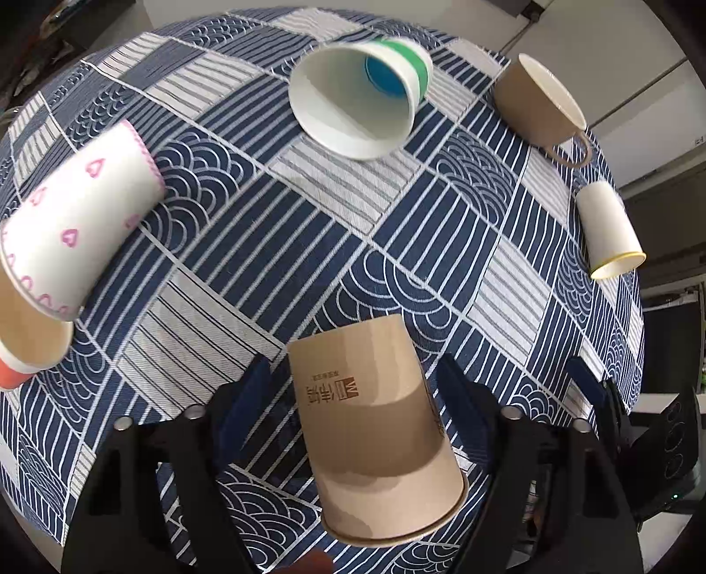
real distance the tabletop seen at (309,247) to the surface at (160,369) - 107 millimetres
